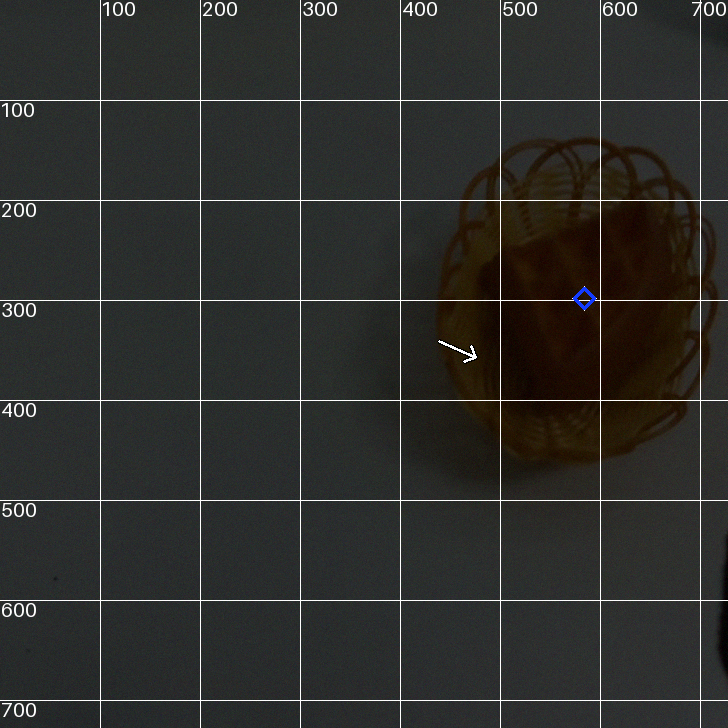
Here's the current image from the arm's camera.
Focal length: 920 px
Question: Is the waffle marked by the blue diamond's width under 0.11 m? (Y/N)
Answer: Y

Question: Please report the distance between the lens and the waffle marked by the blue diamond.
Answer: about 0.392 m

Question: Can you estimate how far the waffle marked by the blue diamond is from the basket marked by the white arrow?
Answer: about 0.052 m

